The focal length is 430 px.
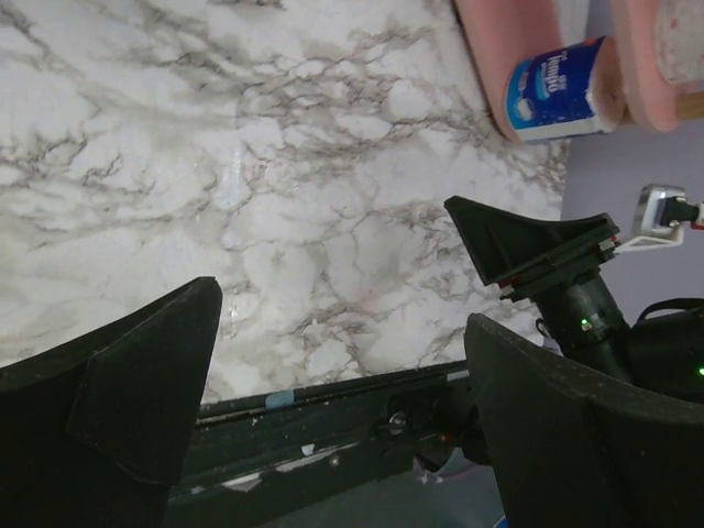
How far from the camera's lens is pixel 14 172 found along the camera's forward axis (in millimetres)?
299

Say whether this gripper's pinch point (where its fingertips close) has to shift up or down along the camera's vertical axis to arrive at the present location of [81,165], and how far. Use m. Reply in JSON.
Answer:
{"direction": "up", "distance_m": 0.097}

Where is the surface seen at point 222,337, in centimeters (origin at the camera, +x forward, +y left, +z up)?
(40.9, 12.6, -6.4)

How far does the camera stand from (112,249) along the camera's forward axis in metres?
0.34

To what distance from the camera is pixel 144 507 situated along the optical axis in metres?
0.10

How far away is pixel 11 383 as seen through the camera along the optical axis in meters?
0.07

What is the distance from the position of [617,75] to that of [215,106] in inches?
17.33

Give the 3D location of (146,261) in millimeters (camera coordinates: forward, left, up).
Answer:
(359, 174, 7)

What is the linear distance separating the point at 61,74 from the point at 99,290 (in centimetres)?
16.2

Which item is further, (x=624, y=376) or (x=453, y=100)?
(x=453, y=100)

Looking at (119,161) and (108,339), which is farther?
(119,161)

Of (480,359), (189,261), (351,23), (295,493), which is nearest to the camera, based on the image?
(480,359)

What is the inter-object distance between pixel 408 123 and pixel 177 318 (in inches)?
17.68

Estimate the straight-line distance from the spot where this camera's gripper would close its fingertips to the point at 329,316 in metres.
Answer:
0.33

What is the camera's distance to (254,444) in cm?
44.7

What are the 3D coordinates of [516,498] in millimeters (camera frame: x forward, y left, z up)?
(103, -39, -55)

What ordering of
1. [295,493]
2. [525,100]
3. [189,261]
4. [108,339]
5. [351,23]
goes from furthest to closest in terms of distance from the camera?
[525,100] > [295,493] > [351,23] > [189,261] > [108,339]

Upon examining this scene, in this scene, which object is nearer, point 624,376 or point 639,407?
point 639,407

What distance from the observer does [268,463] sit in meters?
0.46

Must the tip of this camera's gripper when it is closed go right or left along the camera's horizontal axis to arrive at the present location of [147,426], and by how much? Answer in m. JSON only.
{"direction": "left", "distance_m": 0.042}

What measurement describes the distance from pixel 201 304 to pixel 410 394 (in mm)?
480

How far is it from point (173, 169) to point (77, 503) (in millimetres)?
330

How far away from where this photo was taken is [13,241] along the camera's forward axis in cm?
30.4

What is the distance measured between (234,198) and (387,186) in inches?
7.36

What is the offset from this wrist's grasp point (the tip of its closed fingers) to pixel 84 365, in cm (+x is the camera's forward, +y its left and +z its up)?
(-6.6, 4.6, 0.0)

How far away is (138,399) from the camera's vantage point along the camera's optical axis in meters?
0.10

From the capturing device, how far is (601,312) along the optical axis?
0.34 metres
